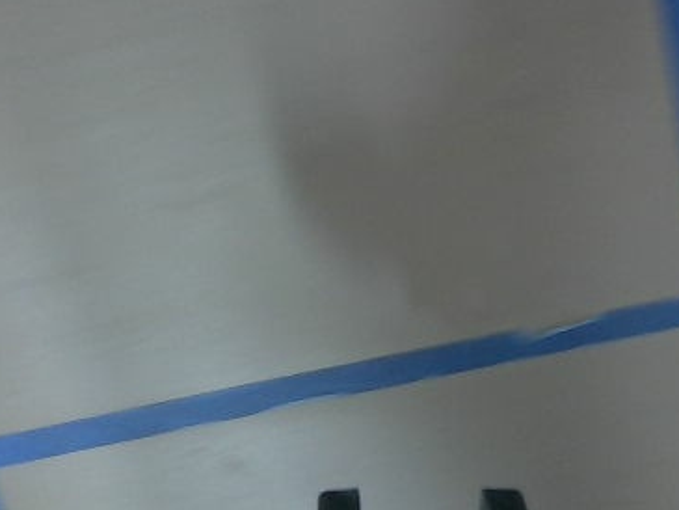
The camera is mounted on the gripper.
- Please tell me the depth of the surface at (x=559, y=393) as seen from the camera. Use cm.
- Approximately 26.5 cm
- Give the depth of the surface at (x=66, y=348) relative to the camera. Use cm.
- Approximately 26.1 cm
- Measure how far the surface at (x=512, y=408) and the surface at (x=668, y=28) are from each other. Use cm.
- Approximately 12.0 cm
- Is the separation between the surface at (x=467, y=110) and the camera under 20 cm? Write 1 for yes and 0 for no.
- 0
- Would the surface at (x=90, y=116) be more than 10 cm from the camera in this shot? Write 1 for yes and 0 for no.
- 1
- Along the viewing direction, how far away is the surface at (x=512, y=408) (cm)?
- Approximately 26.6 cm
